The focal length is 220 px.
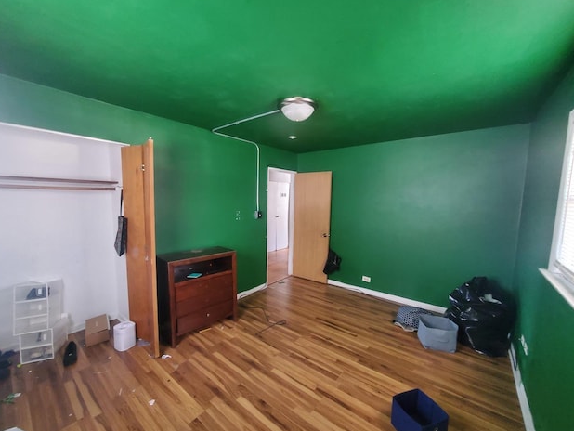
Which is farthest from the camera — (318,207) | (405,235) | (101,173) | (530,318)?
(318,207)

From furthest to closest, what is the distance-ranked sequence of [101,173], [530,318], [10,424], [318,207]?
[318,207] → [101,173] → [530,318] → [10,424]

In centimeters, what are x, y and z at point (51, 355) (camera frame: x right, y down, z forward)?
(-214, 127, 202)

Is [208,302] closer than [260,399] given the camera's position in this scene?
No

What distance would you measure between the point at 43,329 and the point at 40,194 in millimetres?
1233

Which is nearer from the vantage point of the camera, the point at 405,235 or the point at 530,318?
the point at 530,318

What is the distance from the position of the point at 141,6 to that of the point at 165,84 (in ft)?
2.56

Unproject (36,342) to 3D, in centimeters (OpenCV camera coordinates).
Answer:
(-227, 115, 202)

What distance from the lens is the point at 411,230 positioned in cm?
329

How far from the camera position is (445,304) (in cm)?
307

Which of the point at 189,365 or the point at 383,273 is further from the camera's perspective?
the point at 383,273

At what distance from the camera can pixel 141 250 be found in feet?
6.97

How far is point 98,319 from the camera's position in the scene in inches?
94.2

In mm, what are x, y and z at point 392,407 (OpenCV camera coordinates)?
(722, 1314, 1557)

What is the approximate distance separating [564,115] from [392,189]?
1926mm

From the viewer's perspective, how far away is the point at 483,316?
89.9 inches

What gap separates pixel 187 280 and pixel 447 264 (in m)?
3.27

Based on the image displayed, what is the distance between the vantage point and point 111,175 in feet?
8.06

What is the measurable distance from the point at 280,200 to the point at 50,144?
4.89 m

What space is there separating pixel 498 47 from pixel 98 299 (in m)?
3.97

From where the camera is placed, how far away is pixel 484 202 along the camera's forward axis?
2797 mm

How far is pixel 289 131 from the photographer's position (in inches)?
114

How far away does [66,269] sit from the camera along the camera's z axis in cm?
227
